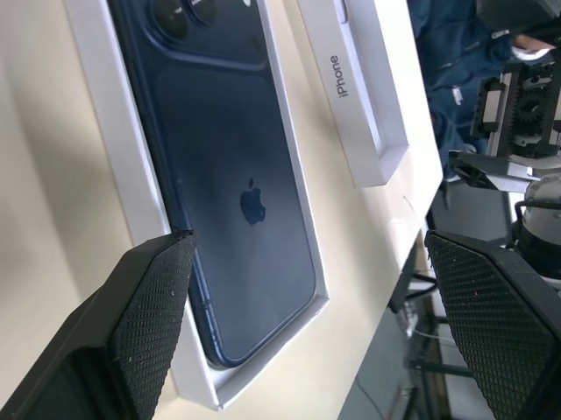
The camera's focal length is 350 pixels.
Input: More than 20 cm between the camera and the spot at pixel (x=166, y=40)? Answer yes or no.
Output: no
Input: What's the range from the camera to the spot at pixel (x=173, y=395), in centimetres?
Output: 13.6 cm
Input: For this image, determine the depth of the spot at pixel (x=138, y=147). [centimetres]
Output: 11.1 cm
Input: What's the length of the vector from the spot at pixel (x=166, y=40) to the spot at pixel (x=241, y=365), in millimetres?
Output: 124 mm
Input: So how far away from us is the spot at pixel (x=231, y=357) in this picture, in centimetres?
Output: 13.0 cm
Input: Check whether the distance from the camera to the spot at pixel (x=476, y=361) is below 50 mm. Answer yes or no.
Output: no
